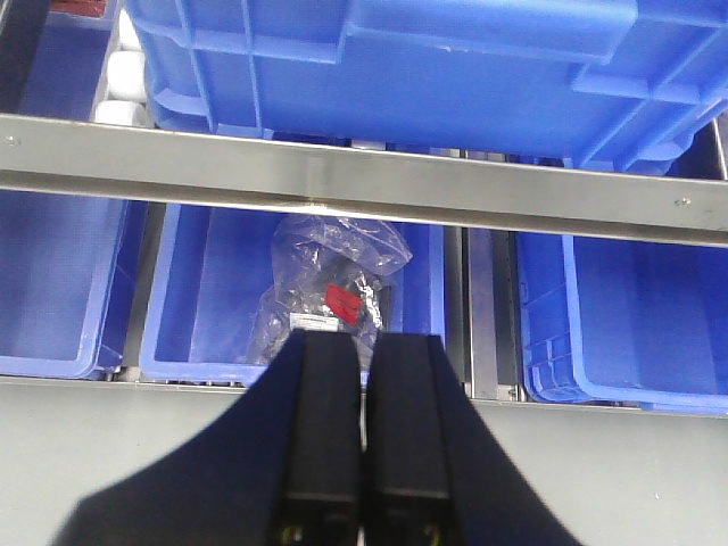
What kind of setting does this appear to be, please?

A metal storage rack

How far is the crate @ [206, 296] beyond the shelf rail @ [364, 183] as seen from the camera (millimetres)? Digits only.

513

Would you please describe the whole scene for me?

Several blue plastic bins sit on a metal rack, with a horizontal metal rail crossing the view. The middle bin holds a clear plastic bag with something dark and a red patch visible in it. Dark gripper fingers reach in from the bottom of the photo.

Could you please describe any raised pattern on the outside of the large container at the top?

It has raised ribs running along its outer wall.

